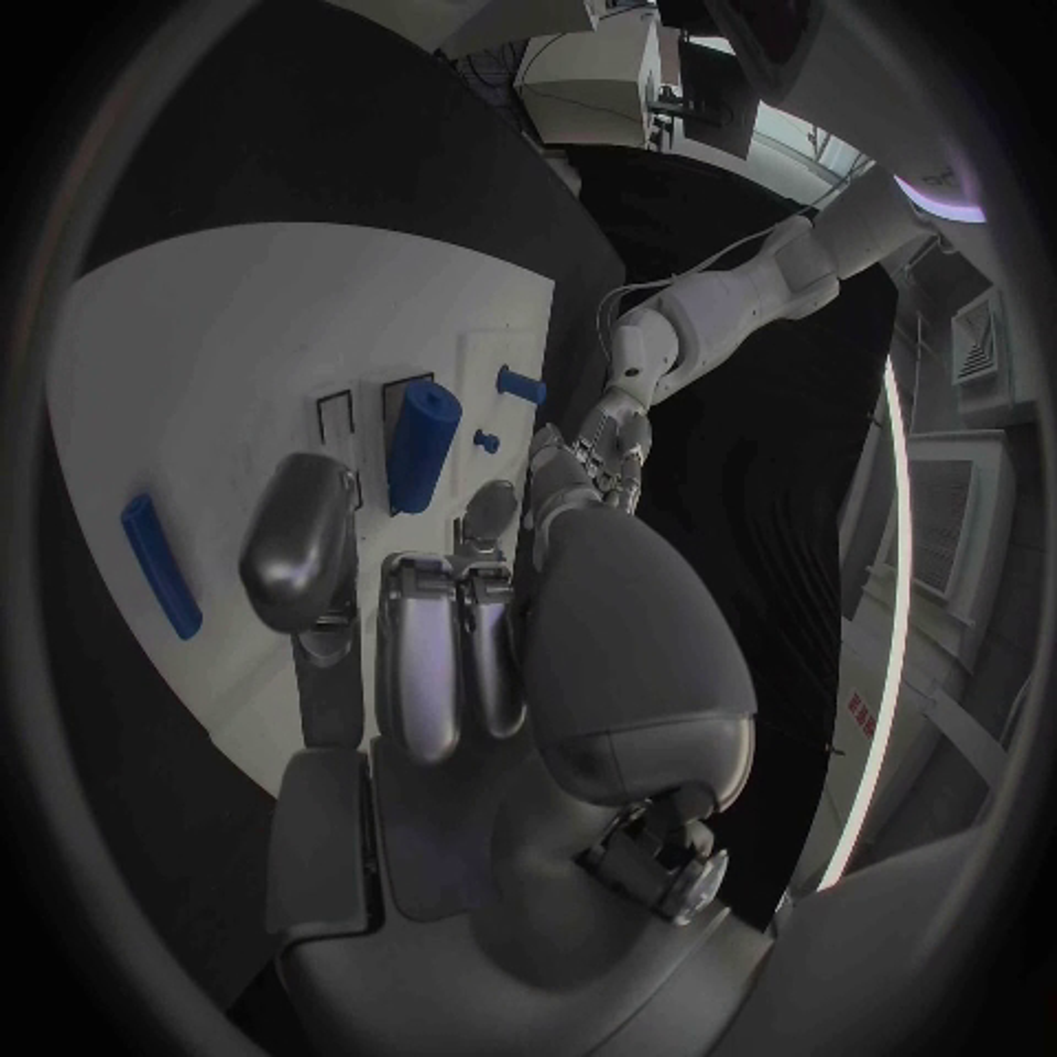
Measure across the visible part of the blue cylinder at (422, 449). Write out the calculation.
Real size: about 3.2 cm
Edge pixels: (393, 441), (446, 456)
Size in the image = sqrt((446 - 393)^2 + (456 - 441)^2) = 55 px
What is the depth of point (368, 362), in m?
0.142
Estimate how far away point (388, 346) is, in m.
0.151
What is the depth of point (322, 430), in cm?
12.9
